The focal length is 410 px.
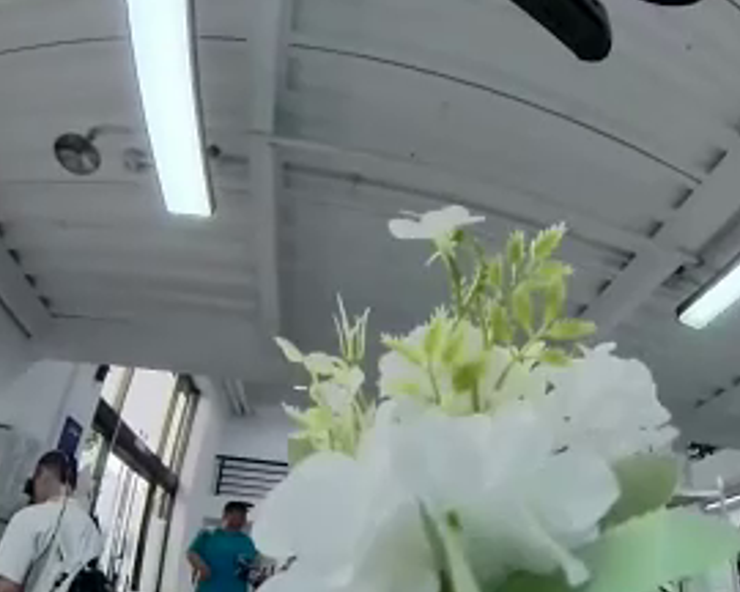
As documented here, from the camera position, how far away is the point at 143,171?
2.072m

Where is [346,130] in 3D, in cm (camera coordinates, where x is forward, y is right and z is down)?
(188.0, -11.0, -71.5)

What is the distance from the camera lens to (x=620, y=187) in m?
1.840

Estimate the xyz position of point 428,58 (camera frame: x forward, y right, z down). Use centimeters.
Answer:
(160.9, 19.0, -91.8)

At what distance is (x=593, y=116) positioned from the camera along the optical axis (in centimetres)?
163.7

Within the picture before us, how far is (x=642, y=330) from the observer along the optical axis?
8.346ft

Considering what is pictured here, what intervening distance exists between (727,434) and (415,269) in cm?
368.8

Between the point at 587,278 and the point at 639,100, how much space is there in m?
1.076

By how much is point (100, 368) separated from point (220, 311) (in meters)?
1.927

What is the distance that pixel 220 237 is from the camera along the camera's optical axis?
238.2 centimetres

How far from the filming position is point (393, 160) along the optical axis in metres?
1.826

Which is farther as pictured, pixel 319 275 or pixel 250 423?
pixel 250 423

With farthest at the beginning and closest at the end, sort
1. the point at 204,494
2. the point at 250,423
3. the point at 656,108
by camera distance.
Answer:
1. the point at 250,423
2. the point at 204,494
3. the point at 656,108

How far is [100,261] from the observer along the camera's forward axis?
2563 mm

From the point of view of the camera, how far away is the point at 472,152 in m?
1.879

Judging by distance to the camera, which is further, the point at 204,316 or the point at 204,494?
the point at 204,494

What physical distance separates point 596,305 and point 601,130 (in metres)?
1.135
